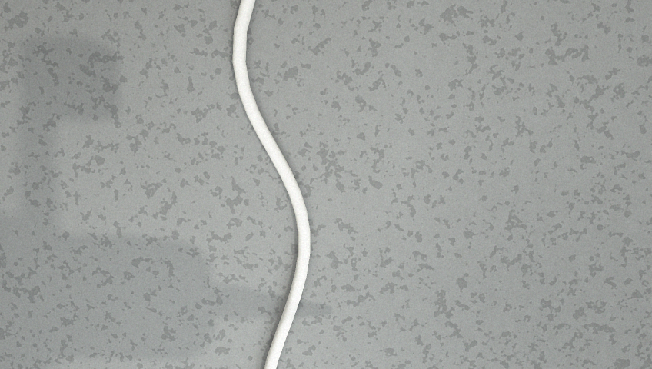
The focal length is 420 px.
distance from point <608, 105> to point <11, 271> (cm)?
31.2
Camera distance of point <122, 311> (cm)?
22.3
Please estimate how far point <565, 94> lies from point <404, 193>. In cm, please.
9.0
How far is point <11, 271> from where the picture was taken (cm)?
22.2
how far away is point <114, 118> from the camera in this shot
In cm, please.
21.1
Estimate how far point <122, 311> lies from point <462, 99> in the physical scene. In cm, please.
20.5
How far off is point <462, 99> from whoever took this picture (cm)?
20.5
